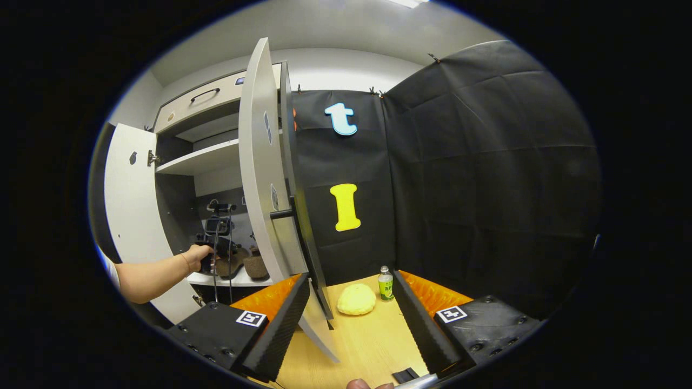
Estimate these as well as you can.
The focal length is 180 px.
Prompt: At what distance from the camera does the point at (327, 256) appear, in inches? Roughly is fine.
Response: 41 in.

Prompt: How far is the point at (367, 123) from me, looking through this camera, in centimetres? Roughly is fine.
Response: 114 cm.

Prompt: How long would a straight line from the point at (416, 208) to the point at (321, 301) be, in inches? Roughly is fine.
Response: 32 in.

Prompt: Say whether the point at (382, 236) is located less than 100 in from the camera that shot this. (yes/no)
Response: Yes.

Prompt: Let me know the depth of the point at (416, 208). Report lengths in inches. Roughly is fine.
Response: 40 in.

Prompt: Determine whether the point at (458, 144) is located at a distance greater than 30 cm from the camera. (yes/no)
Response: Yes.

